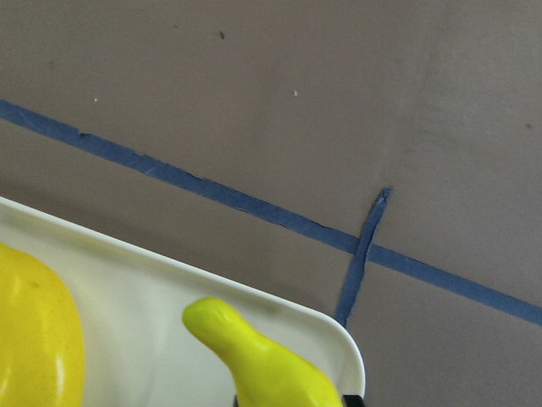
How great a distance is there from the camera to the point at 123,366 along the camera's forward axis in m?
0.196

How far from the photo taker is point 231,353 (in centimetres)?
14.3

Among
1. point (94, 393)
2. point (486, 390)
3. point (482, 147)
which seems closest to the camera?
point (94, 393)

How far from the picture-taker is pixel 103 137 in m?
0.213

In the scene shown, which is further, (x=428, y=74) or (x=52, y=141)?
(x=428, y=74)

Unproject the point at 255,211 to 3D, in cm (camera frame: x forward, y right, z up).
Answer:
(21.8, -0.9, -0.3)

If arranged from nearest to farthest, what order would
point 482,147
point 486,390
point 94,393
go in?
point 94,393 < point 486,390 < point 482,147

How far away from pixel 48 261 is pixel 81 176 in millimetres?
46

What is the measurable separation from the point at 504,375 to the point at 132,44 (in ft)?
0.925

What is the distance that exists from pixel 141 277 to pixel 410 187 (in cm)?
15.9

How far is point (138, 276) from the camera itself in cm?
20.3

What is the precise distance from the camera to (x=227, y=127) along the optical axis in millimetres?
223

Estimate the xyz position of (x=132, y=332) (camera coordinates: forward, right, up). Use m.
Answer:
(0.199, -0.070, -0.064)

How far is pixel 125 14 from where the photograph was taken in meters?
0.225

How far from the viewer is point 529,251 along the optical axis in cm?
23.5

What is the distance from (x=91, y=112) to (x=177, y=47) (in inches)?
2.38

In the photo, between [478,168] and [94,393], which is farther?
[478,168]

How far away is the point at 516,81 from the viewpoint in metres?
0.250

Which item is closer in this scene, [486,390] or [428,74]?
[486,390]

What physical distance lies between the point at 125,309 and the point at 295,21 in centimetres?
18.9

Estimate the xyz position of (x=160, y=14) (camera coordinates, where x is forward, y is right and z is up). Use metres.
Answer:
(0.227, -0.064, 0.110)

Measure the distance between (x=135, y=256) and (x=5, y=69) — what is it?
12.5cm

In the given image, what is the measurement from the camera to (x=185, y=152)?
0.218 metres
